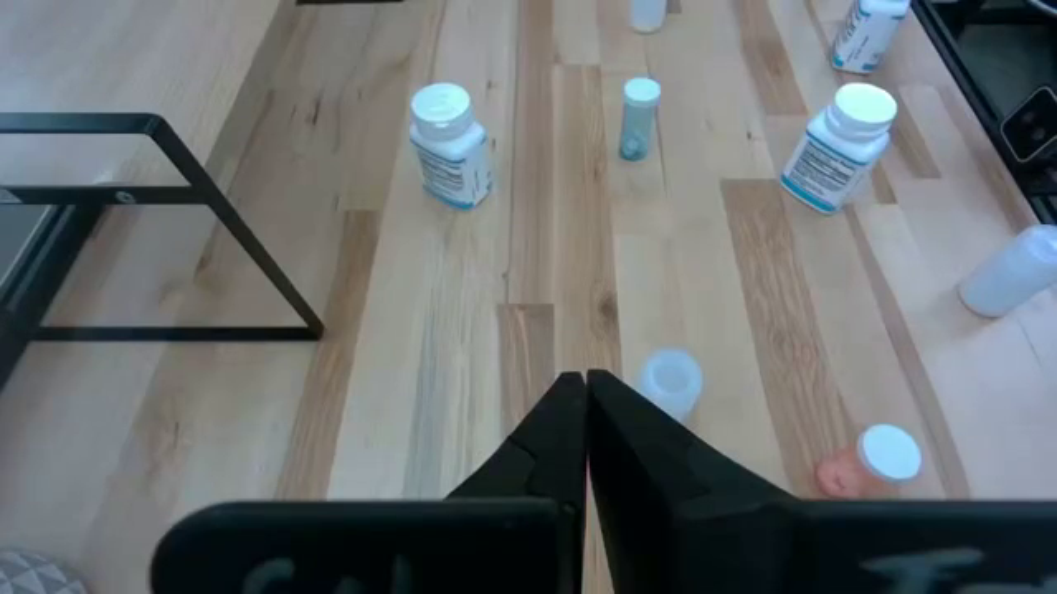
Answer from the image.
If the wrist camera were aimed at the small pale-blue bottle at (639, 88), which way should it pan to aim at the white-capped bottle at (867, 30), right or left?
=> right
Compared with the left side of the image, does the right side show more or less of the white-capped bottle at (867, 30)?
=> more
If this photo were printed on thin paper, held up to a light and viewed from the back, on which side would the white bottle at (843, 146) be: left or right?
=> left
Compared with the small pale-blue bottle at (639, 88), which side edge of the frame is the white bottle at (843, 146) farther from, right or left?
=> left
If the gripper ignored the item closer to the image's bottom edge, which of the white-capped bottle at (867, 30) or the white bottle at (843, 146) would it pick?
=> the white-capped bottle
